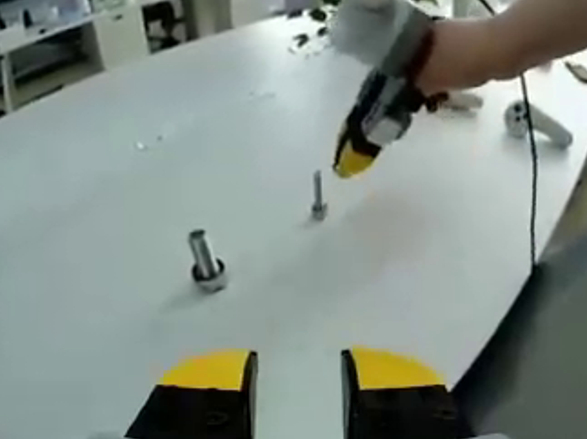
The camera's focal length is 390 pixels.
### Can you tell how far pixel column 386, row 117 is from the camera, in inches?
About 12.1 inches from the camera.

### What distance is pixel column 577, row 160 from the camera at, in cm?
50.3 centimetres.

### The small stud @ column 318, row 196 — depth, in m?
The camera is 0.442 metres from the small stud @ column 318, row 196.

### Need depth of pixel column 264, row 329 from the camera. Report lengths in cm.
It's roughly 34.3 centimetres from the lens.

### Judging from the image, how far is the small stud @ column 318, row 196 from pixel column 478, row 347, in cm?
24.1 centimetres or so.

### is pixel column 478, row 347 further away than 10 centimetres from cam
yes

